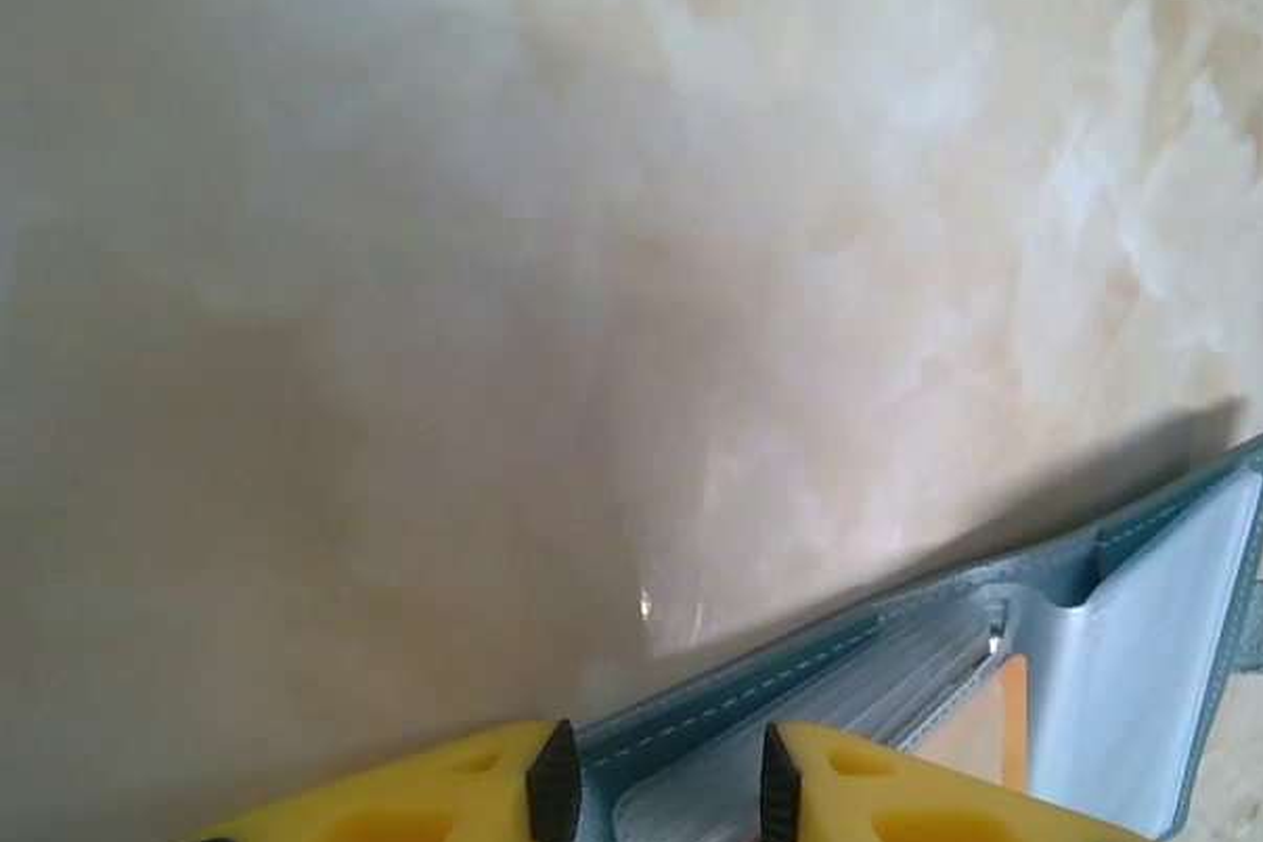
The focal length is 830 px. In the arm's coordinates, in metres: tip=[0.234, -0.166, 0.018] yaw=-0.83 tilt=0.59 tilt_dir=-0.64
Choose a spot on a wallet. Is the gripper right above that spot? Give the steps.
Wallet: pixel (1134, 614)
Going straight down, the gripper lands at: (633, 729)
Gap right in the picture ~ 0.087 m
Gap up in the picture ~ -0.005 m (as if seen from straight overhead; perspective puts the point's pixel above the landing spot)
Picture right, in the arm's axes = (cos(yaw), sin(yaw)) = (cos(-0.83), sin(-0.83)) = (0.675, -0.738)
Picture up, in the arm's axes = (-sin(yaw), cos(yaw)) = (0.738, 0.675)
Move = gap right * picture right + gap up * picture up = 0.087 * (0.675, -0.738) + (-0.005) * (0.738, 0.675) = (0.055, -0.068) m
Goal = tip + move = (0.234, -0.166) + (0.055, -0.068) = (0.289, -0.234) m
Length of the move = sqrt(0.055**2 + (-0.068)**2) = 0.087 m
Lined up (within 0.02 m)? 0.087 >= 0.02, so no
